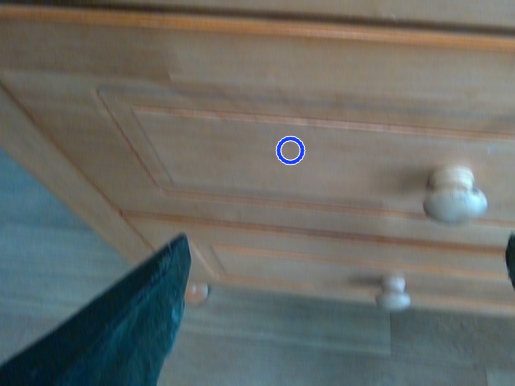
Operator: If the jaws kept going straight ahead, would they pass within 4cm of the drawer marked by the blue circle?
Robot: yes
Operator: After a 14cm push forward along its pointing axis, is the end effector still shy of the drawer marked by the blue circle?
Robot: no
